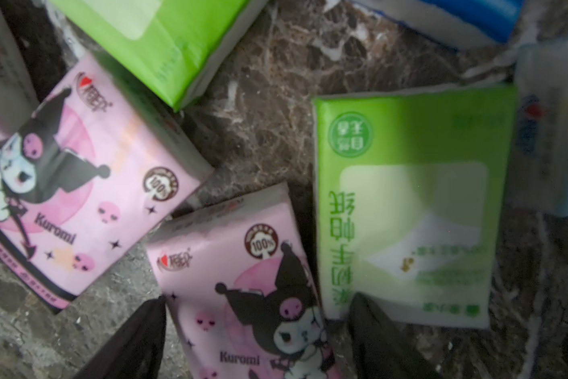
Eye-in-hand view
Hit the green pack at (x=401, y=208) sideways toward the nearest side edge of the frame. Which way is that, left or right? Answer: Right
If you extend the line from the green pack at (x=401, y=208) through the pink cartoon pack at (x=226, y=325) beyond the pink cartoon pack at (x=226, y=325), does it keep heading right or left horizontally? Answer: Left
